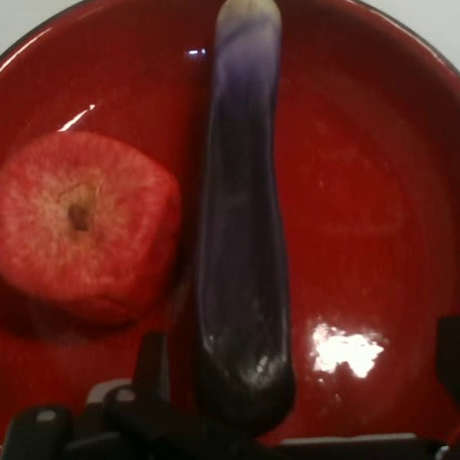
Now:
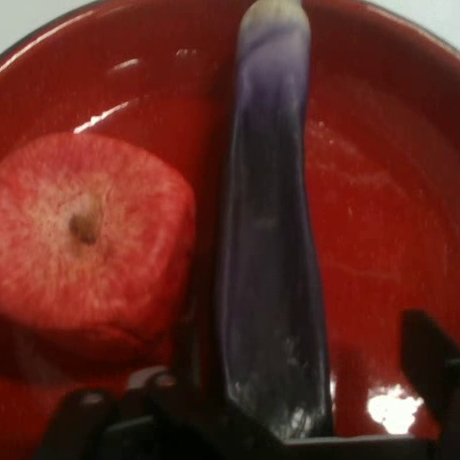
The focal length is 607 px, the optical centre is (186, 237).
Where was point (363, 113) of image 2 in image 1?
[335, 93]
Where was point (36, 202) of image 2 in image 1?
[40, 192]
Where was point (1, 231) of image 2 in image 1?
[11, 216]
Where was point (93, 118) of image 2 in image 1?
[89, 105]
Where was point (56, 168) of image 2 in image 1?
[58, 163]
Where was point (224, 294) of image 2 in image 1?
[200, 265]
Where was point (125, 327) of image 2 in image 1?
[115, 295]
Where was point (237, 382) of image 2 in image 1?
[211, 336]
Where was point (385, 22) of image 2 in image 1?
[352, 9]
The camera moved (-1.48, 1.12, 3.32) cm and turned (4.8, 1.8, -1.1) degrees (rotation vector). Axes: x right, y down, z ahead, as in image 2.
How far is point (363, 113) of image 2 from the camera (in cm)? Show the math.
Same point in image 1: (335, 93)
Lens distortion: small
With the camera's turn undone = (335, 93) rotated by (-4.8, -1.8, 1.1) degrees = (315, 149)
Parallax in x = 315 - 363 = -48 px
Pixels from centre = 315 - 186 = 129 px
Depth = (focal length * move right - pixels from centre * move ahead) / parallax = (607 * (-1.48) - 129 * 3.32) / (-48) = (-898.36 - 428.28) / (-48) = -1326.64 / (-48) = 27.6 cm
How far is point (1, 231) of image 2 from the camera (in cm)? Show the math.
Same point in image 1: (11, 216)
Lens distortion: small
With the camera's turn undone = (11, 216) rotated by (-4.8, -1.8, 1.1) degrees = (-10, 263)
Parallax in y = 263 - 231 = 32 px
Pixels from centre = 263 - 237 = 26 px
Depth = (focal length * move down - pixels from centre * move ahead) / parallax = (607 * 1.12 - 26 * 3.32) / 32 = (679.84 - 86.32) / 32 = 593.52 / 32 = 18.5 cm
